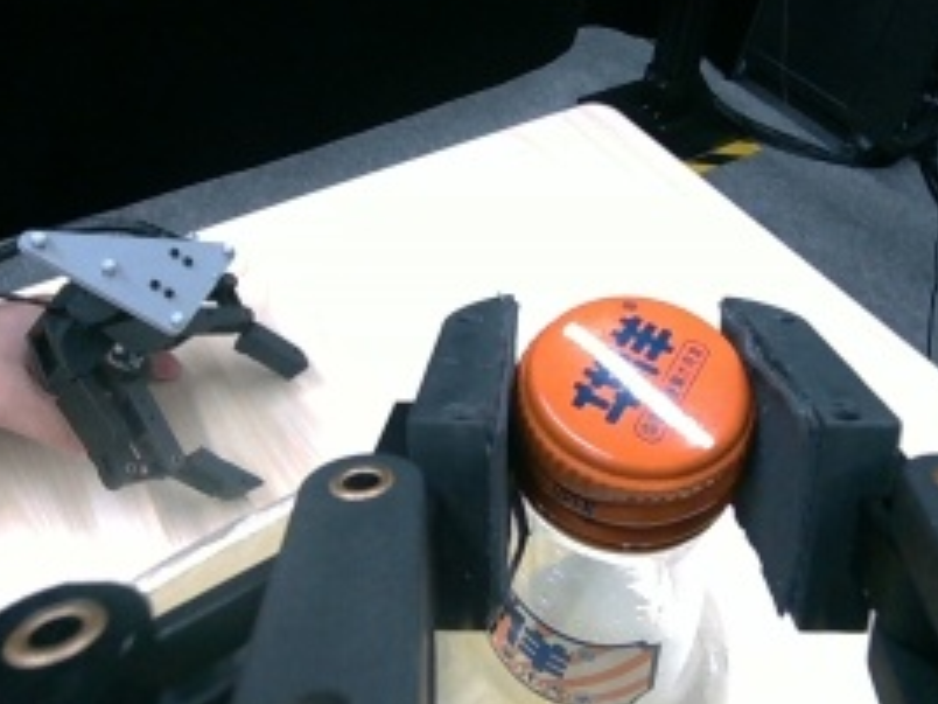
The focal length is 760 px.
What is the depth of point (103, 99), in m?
1.07
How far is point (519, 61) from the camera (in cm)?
155.1
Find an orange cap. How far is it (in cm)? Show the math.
Pixel: (631, 380)
Edges: (635, 299), (635, 548)
Apparent size = 548 - 299 = 249 px
True size: about 3.0 cm
Distance = focal length * true size / apparent size = 760 * 3.0 / 249 = 9.2 cm
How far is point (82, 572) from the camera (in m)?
0.38
